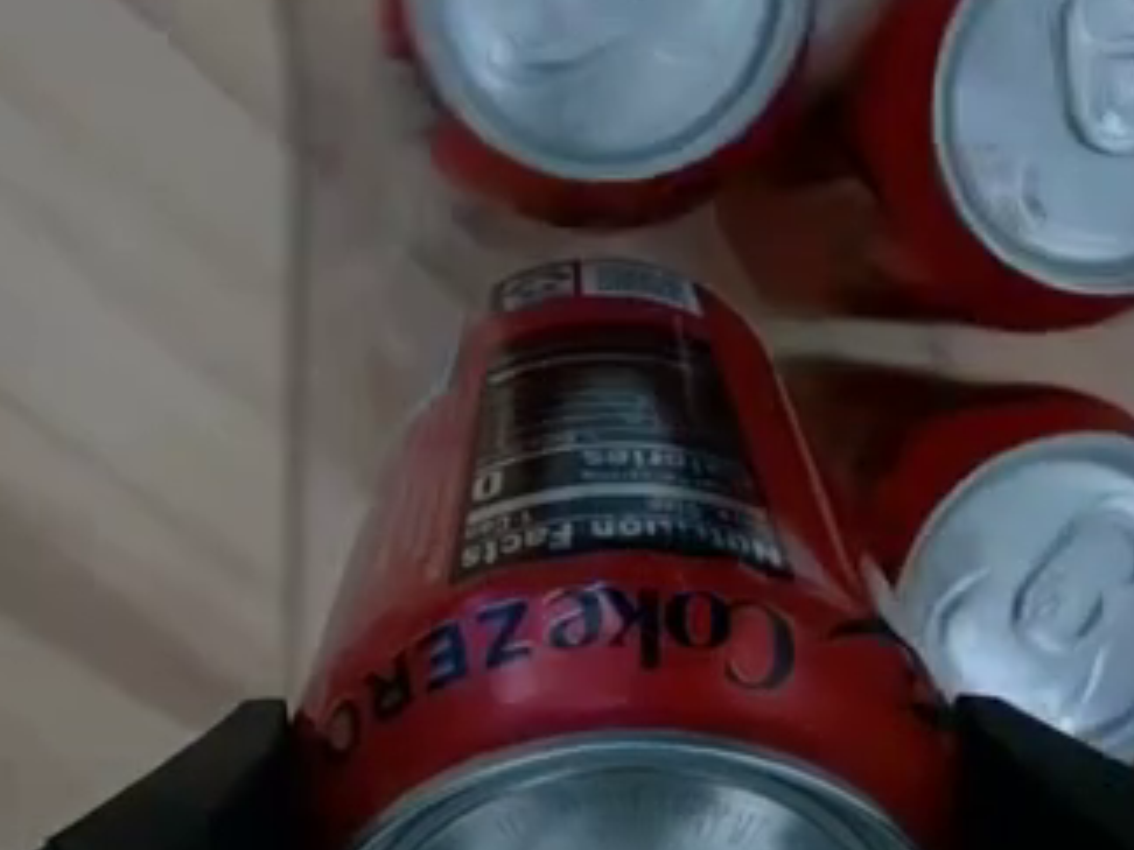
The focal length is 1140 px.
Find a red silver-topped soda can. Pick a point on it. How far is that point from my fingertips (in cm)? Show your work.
Where the fingertips would meet: at (611, 753), depth ≈ 10.9 cm
Red silver-topped soda can: at (600, 40), depth ≈ 15.3 cm
Ahead = object depth − fingertip depth = 15.3 − 10.9 = 4.4 cm
Right of the fingertips ≈ 0.3 cm
Down from the fingertips ≈ -8.9 cm
Distance = √(ahead² + right² + down²) = √(4.4² + 0.3² + (-8.9)²) = 9.9 cm
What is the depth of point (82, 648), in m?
0.301
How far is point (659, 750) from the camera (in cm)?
7.7
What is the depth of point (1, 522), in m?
0.294
